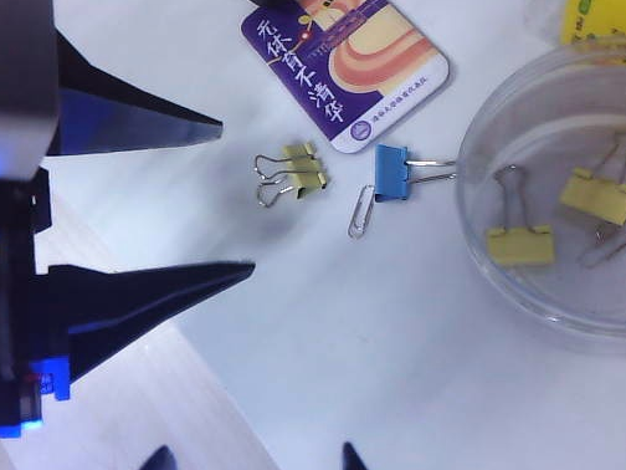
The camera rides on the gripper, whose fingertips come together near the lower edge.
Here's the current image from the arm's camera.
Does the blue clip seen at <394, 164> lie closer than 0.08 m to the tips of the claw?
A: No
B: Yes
A
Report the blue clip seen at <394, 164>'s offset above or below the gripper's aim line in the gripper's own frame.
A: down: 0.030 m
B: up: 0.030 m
A
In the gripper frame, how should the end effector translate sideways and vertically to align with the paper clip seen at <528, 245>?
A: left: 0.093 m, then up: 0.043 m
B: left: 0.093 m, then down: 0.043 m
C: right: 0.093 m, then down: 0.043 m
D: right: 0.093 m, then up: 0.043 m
C
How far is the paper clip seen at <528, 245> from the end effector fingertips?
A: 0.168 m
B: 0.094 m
A
